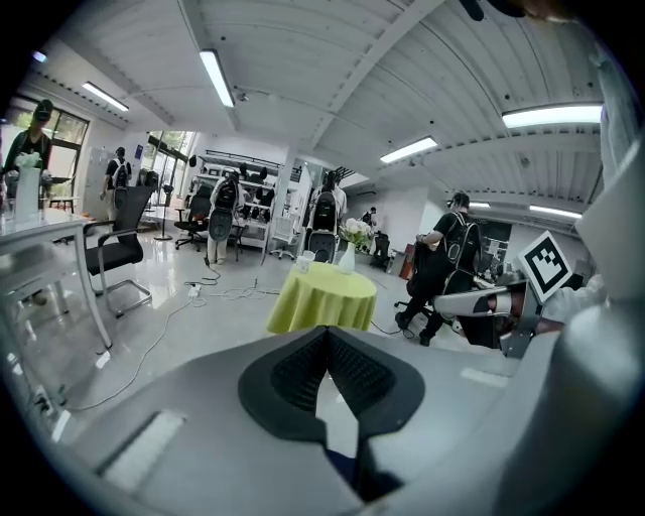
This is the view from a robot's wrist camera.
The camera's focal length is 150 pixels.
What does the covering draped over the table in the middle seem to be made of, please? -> Fabric.
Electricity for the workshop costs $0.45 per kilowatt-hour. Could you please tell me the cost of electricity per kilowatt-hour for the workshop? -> The electricity costs $0.45 per kilowatt-hour.
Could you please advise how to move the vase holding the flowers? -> Keep it upright and grip gently.
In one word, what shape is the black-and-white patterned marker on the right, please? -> Square
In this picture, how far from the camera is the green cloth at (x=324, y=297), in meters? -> 0.64 m
